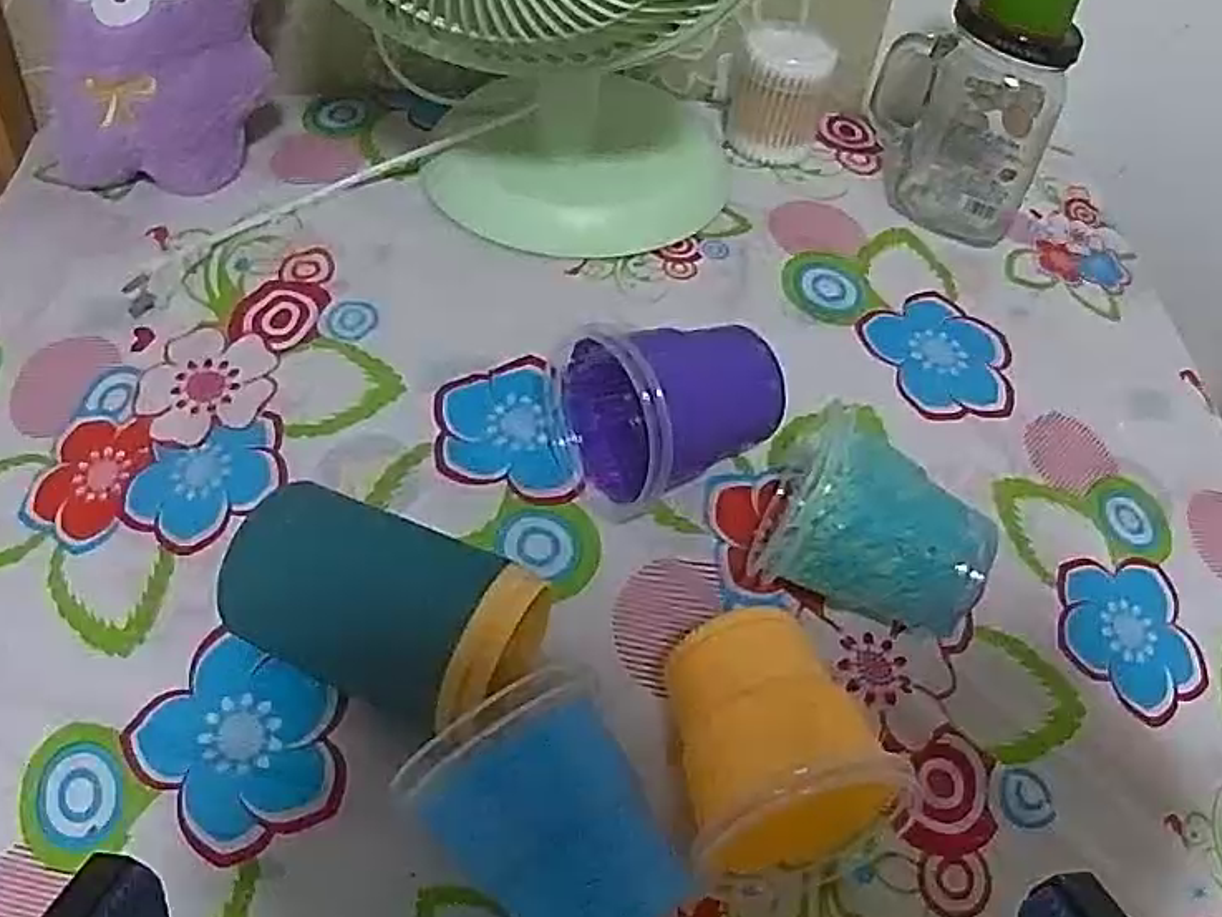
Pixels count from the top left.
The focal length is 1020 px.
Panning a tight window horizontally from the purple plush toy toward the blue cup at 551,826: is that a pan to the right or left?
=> right
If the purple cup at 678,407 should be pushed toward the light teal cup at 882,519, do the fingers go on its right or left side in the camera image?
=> left
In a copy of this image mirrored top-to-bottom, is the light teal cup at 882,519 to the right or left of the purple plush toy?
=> right
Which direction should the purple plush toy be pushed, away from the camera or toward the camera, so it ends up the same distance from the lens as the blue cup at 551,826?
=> toward the camera
